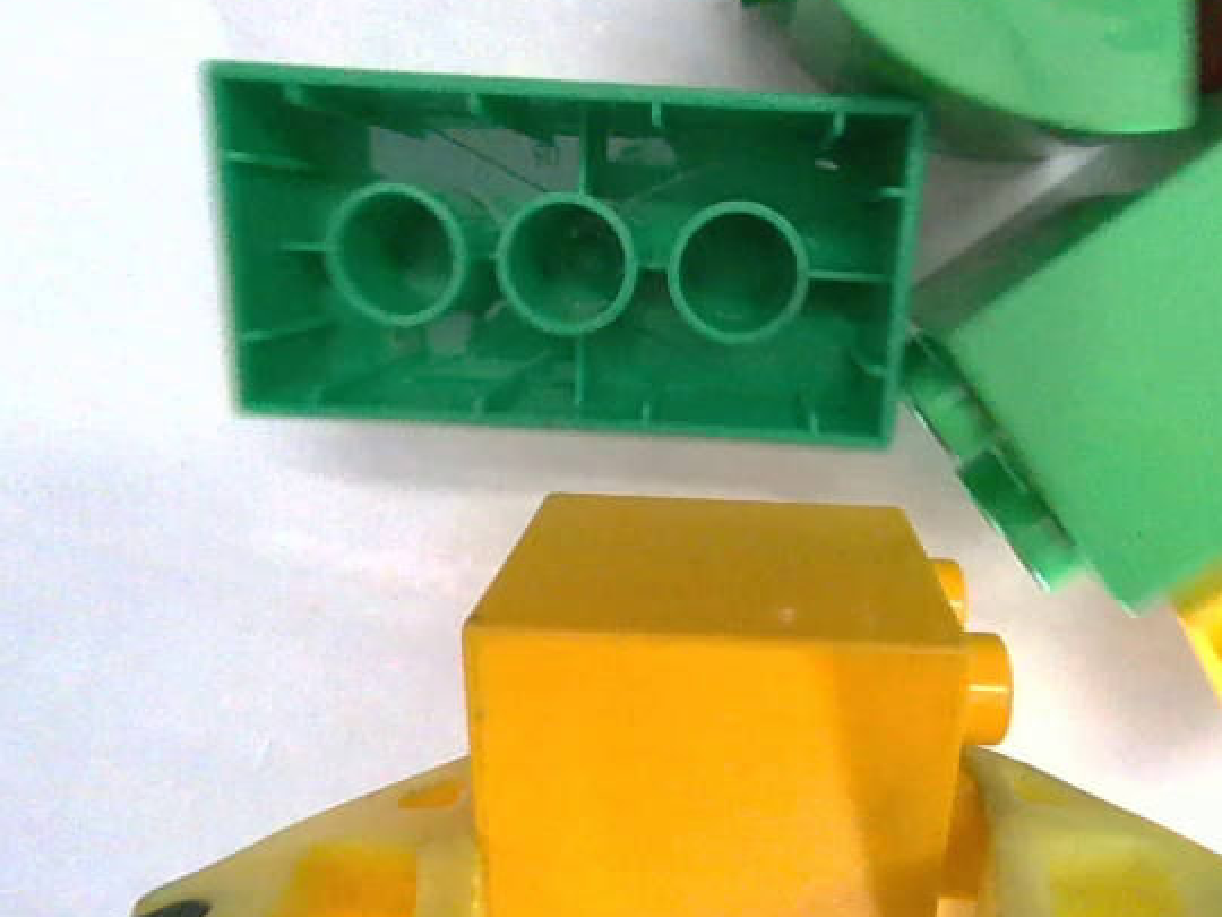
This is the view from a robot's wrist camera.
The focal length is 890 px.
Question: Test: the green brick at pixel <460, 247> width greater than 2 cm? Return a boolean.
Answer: True

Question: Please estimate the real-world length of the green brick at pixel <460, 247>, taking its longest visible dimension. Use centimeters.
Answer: 6.3

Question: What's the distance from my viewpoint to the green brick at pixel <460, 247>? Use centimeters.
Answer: 8.1

